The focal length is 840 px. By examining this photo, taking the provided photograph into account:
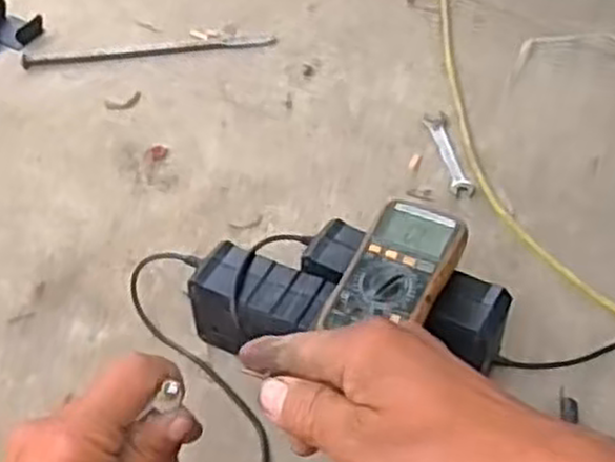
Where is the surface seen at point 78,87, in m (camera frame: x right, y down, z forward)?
(-0.294, -0.184, 1.109)

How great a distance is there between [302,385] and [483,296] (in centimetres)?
45.2

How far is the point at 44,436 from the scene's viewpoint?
0.347 metres

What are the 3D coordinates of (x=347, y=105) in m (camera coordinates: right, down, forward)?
(0.051, -0.158, 1.072)

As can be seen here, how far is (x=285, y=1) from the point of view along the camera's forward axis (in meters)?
1.195

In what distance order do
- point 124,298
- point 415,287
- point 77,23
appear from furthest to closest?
point 77,23
point 124,298
point 415,287

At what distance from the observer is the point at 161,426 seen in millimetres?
383

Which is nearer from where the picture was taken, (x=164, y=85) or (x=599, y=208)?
(x=599, y=208)

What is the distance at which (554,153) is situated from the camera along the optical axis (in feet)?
3.245

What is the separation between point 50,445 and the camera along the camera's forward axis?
13.51 inches

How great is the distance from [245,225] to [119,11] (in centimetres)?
44.0

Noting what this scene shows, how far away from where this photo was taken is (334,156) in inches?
40.24

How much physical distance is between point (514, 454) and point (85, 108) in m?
0.891

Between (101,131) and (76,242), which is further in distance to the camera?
(101,131)

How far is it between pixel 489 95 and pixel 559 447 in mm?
810

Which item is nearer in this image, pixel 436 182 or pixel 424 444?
pixel 424 444

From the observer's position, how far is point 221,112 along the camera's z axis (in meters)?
1.077

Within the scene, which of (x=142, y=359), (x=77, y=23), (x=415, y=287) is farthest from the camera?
(x=77, y=23)

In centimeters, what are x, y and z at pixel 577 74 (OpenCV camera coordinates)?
(34.2, -19.8, 106.4)

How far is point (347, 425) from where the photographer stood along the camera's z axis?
1.062 feet

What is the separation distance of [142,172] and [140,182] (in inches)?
0.51

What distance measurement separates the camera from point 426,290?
2.413 ft

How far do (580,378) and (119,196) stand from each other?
0.551 meters
